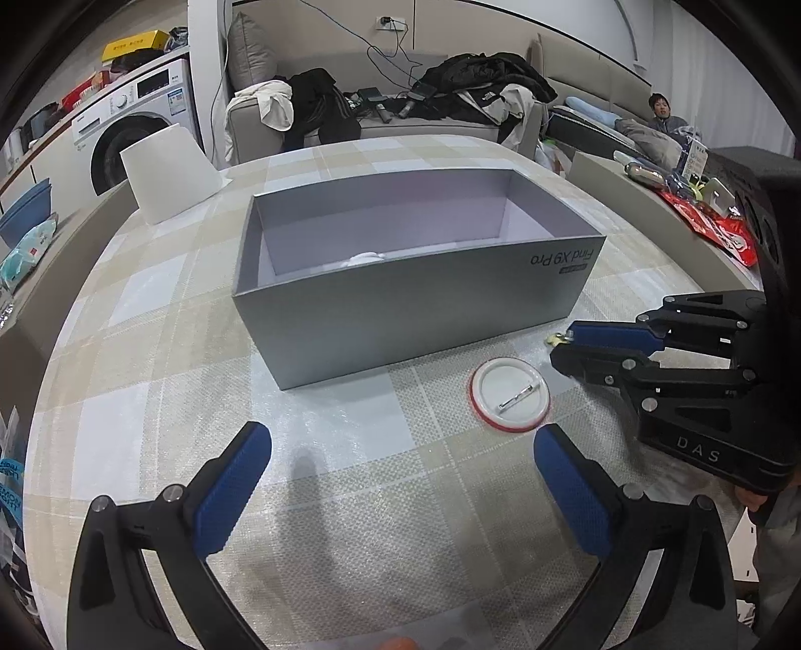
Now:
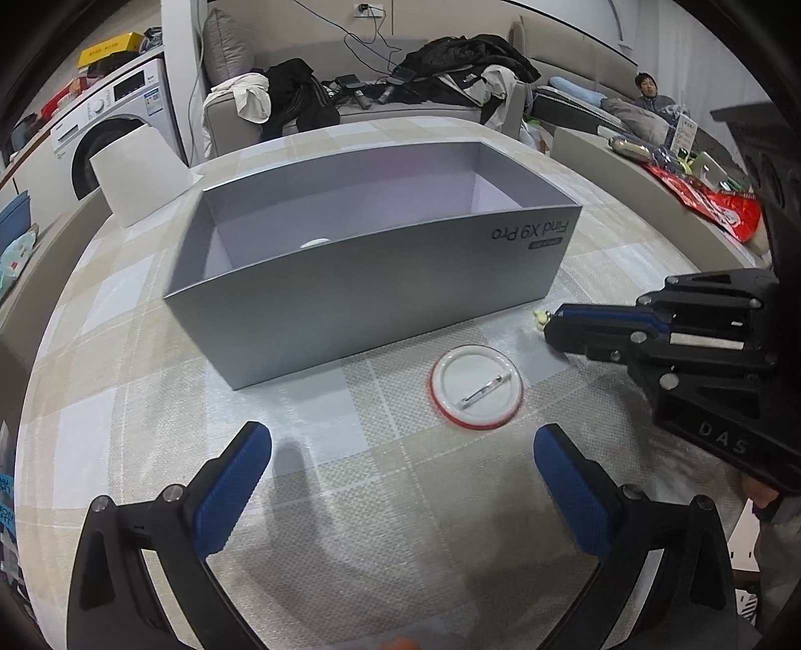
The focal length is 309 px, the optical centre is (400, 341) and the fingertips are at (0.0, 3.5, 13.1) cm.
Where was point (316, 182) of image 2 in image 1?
[357, 198]
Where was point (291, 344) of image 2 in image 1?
[344, 349]
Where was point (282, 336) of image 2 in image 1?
[337, 341]
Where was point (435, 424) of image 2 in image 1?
[475, 427]
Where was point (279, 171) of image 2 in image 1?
[323, 186]
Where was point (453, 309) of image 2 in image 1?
[488, 325]
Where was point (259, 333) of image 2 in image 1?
[317, 337]
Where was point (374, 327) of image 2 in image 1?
[417, 338]
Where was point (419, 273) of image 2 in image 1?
[464, 292]
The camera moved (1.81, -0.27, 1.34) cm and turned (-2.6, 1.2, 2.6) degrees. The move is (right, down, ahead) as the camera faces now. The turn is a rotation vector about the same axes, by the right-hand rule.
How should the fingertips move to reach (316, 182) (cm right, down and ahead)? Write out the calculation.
Same point in image 1: (357, 198)
Lens distortion: too large to triangulate
Depth by eye ≈ 16.1 cm
Right of the camera ≈ -5.0 cm
Down from the camera ≈ -9.5 cm
Offset = (right, down, depth) - fingertips = (-5.0, -9.5, 16.1) - (0.0, 3.5, 13.1) = (-5.0, -13.0, 3.0) cm
Between the fingers? no
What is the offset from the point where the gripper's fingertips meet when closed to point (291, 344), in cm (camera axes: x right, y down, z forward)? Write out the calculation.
Same point in image 1: (344, 349)
Lens distortion: too large to triangulate
Depth by eye ≈ 12.3 cm
Right of the camera ≈ -4.6 cm
Down from the camera ≈ 0.1 cm
Offset = (right, down, depth) - fingertips = (-4.6, 0.1, 12.3) - (0.0, 3.5, 13.1) = (-4.6, -3.4, -0.8) cm
Between the fingers? no
